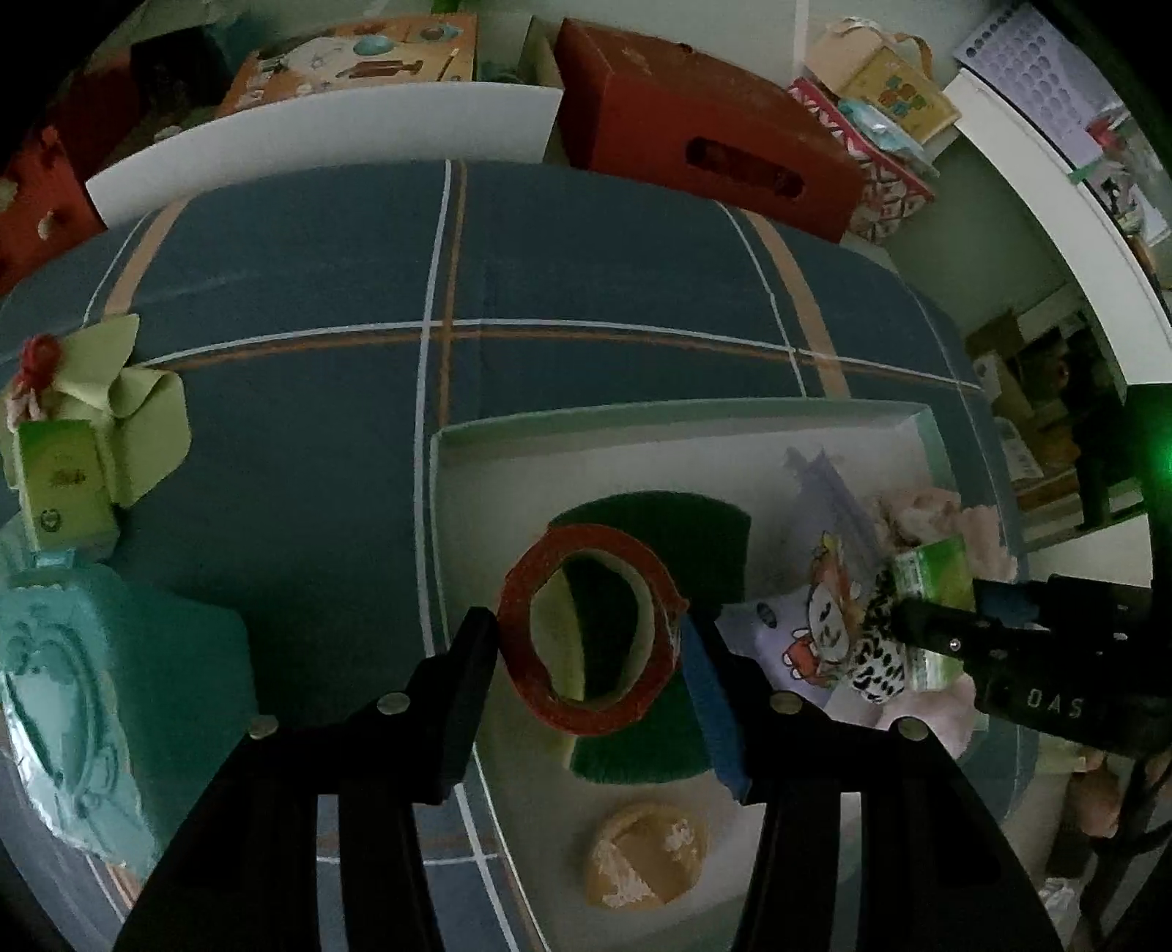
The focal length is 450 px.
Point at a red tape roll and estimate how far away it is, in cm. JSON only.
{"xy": [584, 718], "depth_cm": 11.1}
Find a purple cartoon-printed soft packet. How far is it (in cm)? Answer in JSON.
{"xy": [803, 636], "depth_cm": 12.5}
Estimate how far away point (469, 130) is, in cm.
23.2
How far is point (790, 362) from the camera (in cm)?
23.7
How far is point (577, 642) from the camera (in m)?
0.134
